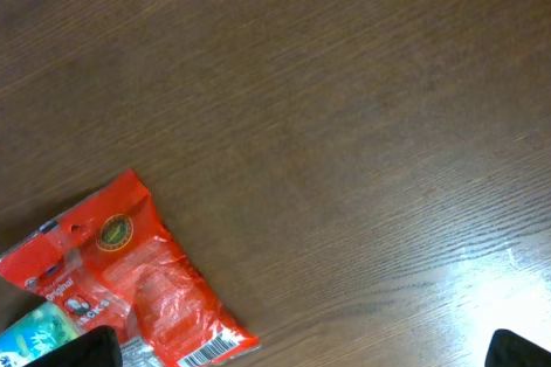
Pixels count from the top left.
### To approach the barcode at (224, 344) from its side facing away from the gripper, should you come in from the left or right, in the camera's view?
(a) right
(b) left
(b)

### Sharing only one half of the picture, left or right, which half would mostly leave out the red bag at (101, 261)?
(a) right
(b) left
(a)

